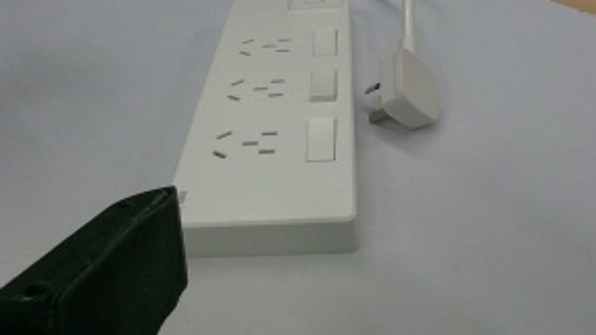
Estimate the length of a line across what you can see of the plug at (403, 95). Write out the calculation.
Actual size ≈ 4.0 cm
Edges: (403, 48), (403, 123)
Apparent size = 123 - 48 = 75 px
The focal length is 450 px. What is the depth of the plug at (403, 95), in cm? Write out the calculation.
Distance = focal length * actual size / apparent size = 450 * 4.0 / 75 = 24.0 cm
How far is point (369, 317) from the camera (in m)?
0.187
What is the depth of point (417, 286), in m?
0.196
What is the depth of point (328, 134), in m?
0.225
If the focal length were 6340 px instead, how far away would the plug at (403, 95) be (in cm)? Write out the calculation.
Distance = focal length * actual size / apparent size = 6340 * 4.0 / 75 = 338.1 cm
